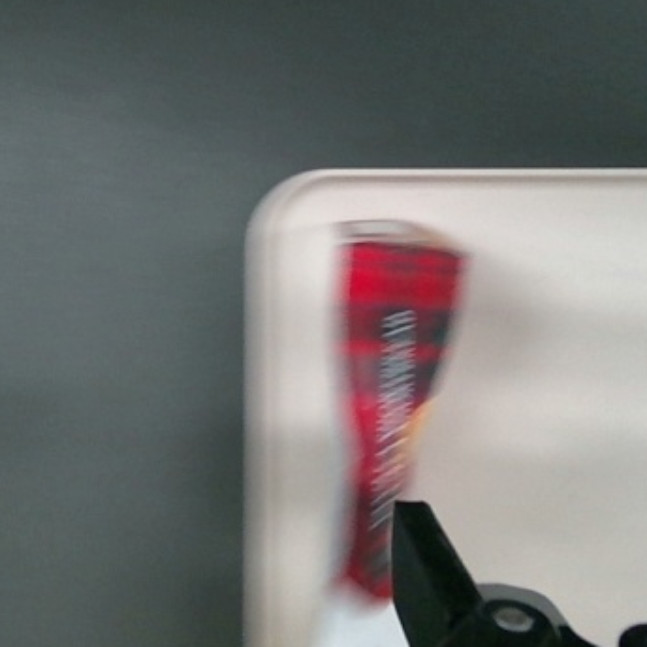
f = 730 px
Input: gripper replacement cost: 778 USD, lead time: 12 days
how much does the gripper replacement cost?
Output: The gripper replacement costs 778 USD.
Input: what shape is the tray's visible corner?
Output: rounded
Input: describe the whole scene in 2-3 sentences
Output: A white tray with a raised rim lies on a plain dark grey surface. Inside it, near the left side, is a red and dark plaid packet with light lettering, blurred by motion. A black gripper part shows at the bottom edge, next to the packet's lower end.
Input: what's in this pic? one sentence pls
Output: A blurry red plaid packet with pale lettering sits in a white tray on a dark grey surface, with a black gripper part at the bottom.
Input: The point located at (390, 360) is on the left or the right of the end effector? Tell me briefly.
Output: Confirmed: right.
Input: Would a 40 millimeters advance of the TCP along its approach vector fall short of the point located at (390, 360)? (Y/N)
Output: Y
